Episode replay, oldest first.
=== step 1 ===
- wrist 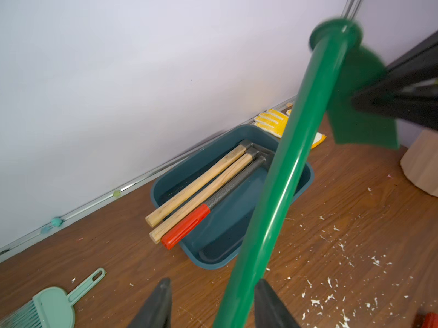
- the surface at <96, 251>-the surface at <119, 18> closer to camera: The surface at <119, 18>.
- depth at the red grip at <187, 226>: 34 centimeters.
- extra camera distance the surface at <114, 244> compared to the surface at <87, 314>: 9 centimeters.
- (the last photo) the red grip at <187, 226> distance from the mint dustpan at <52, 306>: 32 centimeters.
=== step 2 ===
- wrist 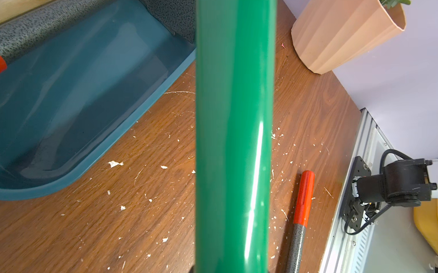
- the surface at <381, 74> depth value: 57 centimeters.
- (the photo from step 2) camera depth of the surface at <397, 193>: 38 centimeters.
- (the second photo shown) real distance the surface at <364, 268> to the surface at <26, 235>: 61 centimeters.
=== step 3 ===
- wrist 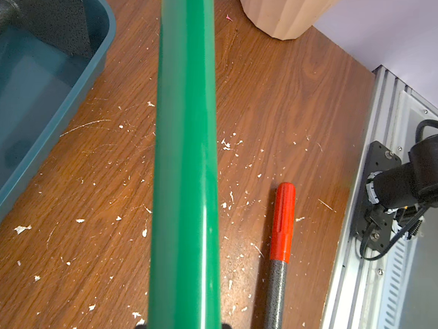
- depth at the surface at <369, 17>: 59 centimeters.
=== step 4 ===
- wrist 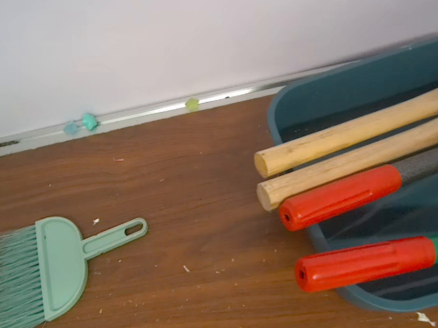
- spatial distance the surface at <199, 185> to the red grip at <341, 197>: 18 centimeters.
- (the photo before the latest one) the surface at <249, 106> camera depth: 45 centimeters.
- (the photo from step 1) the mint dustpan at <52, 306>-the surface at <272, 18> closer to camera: The mint dustpan at <52, 306>.
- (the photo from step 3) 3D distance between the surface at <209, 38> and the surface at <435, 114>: 77 centimeters.
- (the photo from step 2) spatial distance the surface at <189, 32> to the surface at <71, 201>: 28 centimeters.
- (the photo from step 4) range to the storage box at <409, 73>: 40 centimeters.
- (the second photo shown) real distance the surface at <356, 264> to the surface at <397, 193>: 17 centimeters.
